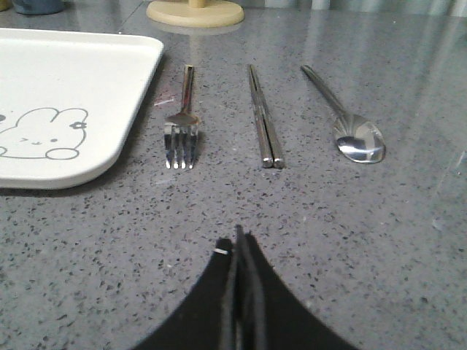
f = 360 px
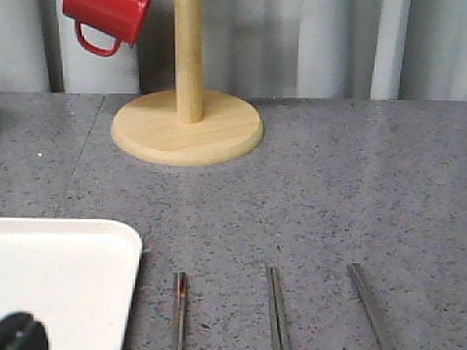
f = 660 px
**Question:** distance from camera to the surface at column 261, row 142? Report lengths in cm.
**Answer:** Along the camera's viewing axis, the surface at column 261, row 142 is 64.2 cm out.

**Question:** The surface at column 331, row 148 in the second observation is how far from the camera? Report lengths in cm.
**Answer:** The picture puts the surface at column 331, row 148 in the second observation at a depth of 63.2 cm.

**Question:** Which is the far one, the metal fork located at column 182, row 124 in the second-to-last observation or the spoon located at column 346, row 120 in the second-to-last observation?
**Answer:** Comparing how far the metal fork located at column 182, row 124 in the second-to-last observation and the spoon located at column 346, row 120 in the second-to-last observation are from the camera, the farther is the spoon.

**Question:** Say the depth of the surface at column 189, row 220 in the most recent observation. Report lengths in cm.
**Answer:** The surface at column 189, row 220 in the most recent observation sits 52.5 cm from the camera.

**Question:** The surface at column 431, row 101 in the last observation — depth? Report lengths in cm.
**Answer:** From where the picture was taken, the surface at column 431, row 101 in the last observation is about 74.3 cm away.

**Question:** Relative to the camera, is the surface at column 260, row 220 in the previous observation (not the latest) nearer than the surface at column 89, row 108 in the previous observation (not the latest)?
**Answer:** Yep.

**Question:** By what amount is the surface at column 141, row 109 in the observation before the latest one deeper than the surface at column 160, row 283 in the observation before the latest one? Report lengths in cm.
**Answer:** The front-to-back separation from the surface at column 160, row 283 in the observation before the latest one back to the surface at column 141, row 109 in the observation before the latest one is 13.5 cm.

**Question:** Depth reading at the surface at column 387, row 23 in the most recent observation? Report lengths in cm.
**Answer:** Relative to the camera, the surface at column 387, row 23 in the most recent observation sits at a depth of 69.3 cm.

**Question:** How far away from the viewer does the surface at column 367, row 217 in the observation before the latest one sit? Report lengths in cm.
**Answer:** The depth of the surface at column 367, row 217 in the observation before the latest one is 20.4 cm.

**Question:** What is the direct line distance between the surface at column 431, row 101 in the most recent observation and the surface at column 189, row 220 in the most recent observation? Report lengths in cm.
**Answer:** distance from the surface at column 431, row 101 in the most recent observation to the surface at column 189, row 220 in the most recent observation is roughly 36.0 cm

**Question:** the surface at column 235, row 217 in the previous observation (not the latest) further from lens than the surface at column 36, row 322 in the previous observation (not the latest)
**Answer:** Yep.

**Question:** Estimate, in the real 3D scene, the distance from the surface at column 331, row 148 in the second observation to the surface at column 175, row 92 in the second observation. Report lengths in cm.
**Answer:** The Euclidean distance from the surface at column 331, row 148 in the second observation to the surface at column 175, row 92 in the second observation measures 18.3 cm.

